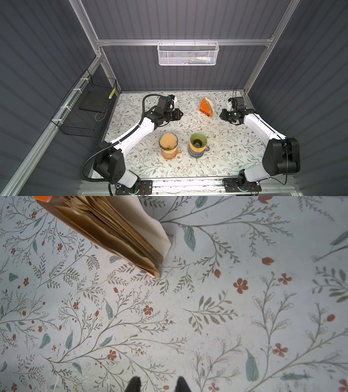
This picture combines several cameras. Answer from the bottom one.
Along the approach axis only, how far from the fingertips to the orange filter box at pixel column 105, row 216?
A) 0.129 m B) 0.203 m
A
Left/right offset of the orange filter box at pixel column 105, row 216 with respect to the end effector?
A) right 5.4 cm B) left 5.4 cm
B
